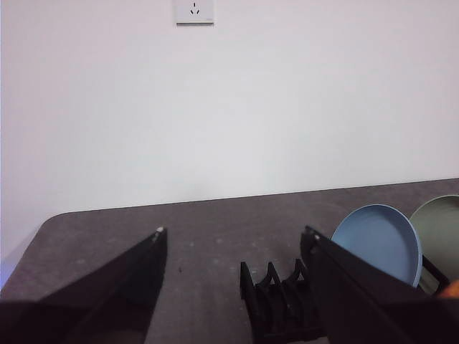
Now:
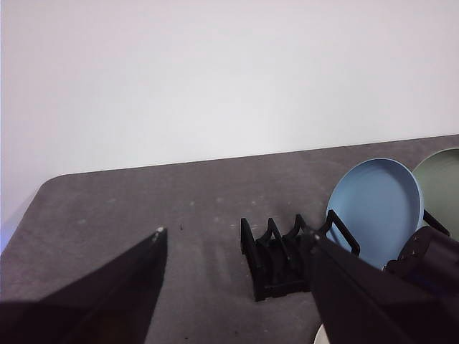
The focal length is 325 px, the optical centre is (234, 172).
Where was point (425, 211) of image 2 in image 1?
[424, 257]
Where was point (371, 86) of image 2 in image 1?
[369, 131]
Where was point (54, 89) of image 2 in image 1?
[62, 131]
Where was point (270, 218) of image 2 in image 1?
[270, 263]
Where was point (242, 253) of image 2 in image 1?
[241, 298]
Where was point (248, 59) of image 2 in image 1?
[250, 104]
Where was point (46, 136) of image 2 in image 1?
[51, 175]
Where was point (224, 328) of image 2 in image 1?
out of view
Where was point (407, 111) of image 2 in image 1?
[404, 155]
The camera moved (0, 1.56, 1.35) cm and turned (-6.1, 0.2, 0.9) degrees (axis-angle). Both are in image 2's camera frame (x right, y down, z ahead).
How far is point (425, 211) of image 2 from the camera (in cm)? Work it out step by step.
Same point in image 1: (424, 257)
Lens distortion: small
Corrected for the turn = (424, 257) rotated by (6.1, -0.2, -0.9) degrees = (419, 218)
Shift in y = 218 - 211 = 7 px, too small to triangulate
Depth ≈ 61.0 cm
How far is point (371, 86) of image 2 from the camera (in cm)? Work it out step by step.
Same point in image 1: (369, 131)
Lens distortion: small
Corrected for the turn = (369, 131) rotated by (6.1, -0.2, -0.9) degrees = (369, 93)
Shift in y = 93 - 86 = 7 px, too small to triangulate
Depth ≈ 91.3 cm
